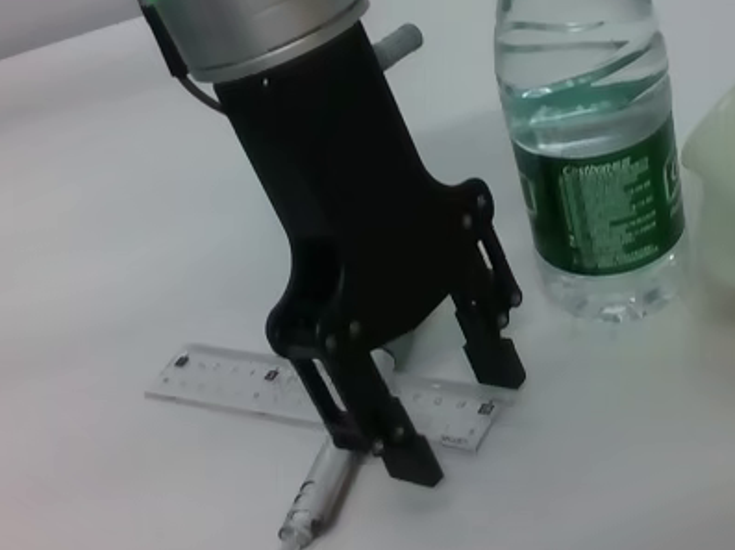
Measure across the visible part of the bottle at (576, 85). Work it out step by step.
Physical size ≈ 5.8 cm
Edge pixels: (502, 102), (667, 65)
Size in the image = √((667 − 502)² + (102 − 65)²) = 169 px
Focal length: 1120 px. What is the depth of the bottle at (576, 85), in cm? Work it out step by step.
Distance = focal length × physical size ÷ size in the image = 1120 × 5.8 ÷ 169 = 38.4 cm
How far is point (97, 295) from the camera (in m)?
0.52
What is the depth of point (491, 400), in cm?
41.1
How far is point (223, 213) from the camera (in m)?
0.55
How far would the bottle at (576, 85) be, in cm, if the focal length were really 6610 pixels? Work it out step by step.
Distance = focal length × physical size ÷ size in the image = 6610 × 5.8 ÷ 169 = 226.9 cm
